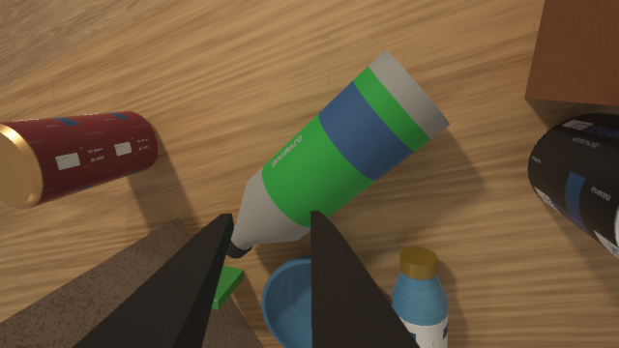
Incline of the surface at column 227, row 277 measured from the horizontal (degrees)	90
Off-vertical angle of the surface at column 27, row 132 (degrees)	0
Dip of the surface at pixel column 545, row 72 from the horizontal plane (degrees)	90
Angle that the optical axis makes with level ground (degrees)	68
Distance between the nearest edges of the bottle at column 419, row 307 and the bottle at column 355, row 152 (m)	0.07
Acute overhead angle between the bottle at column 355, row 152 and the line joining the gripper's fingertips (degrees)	41
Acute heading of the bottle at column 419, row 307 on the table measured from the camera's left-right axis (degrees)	84
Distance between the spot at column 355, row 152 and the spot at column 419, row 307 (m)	0.14
